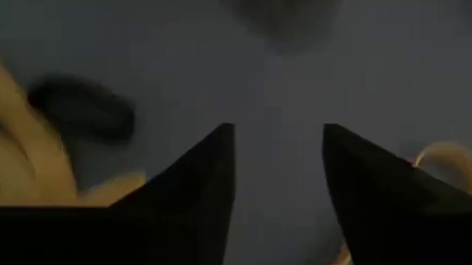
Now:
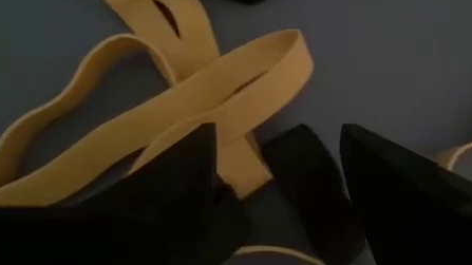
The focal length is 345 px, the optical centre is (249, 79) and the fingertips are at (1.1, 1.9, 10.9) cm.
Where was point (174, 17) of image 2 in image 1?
[31, 160]
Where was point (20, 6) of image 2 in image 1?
out of view
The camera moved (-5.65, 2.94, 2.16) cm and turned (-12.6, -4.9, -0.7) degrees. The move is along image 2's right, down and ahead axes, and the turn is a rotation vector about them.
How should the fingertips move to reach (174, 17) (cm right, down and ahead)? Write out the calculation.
Same point in image 1: (31, 160)
Lens distortion: small
Without the rotation = (31, 160) rotated by (12.6, 4.9, 0.7) degrees = (75, 78)
Parallax in x = 75 - 174 = -99 px
Pixels from centre = 75 - 249 = -174 px
Depth = (focal length · move right - pixels from centre · move ahead) / parallax = (345 · (-5.65) - (-174) · 2.16) / (-99) = (-1949.25 - (-375.84)) / (-99) = -1573.41 / (-99) = 15.9 cm
Right of the camera = (x - centre x) · depth / focal length = (174 - 249) · 15.9 / 345 = -3.5 cm
Down from the camera = (y - centre y) · depth / focal length = (17 - 79) · 15.9 / 345 = -2.9 cm
Offset = (right, down, depth) - fingertips = (-3.5, -2.9, 15.9) - (1.1, 1.9, 10.9) = (-4.6, -4.8, 5.0) cm
Would the fingertips close on that exact spot? no
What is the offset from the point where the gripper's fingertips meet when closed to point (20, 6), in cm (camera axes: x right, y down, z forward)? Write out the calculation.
Same point in image 1: out of view, so can't triangulate
Estimated depth ≈ 15.7 cm
Right of the camera ≈ -10.6 cm
Down from the camera ≈ -3.3 cm
Offset = (right, down, depth) - fingertips = (-10.6, -3.3, 15.7) - (1.1, 1.9, 10.9) = (-11.7, -5.2, 4.8) cm
Would the fingertips close on that exact spot? no
